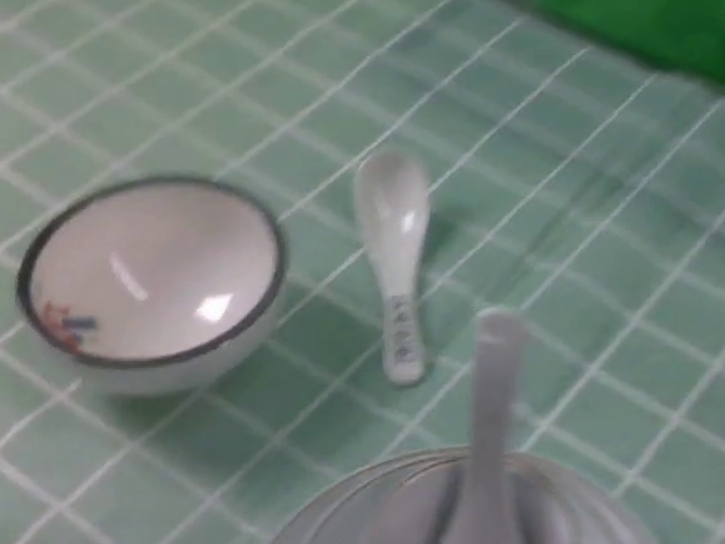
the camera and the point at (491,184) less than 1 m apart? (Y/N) Y.
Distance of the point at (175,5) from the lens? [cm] Roughly 72.9 cm from the viewpoint.
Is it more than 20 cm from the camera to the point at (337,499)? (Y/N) Y.
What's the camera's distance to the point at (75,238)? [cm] Roughly 54.5 cm.
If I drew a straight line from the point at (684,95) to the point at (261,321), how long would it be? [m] Estimated: 0.296 m.
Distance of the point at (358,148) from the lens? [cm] 64.0 cm.
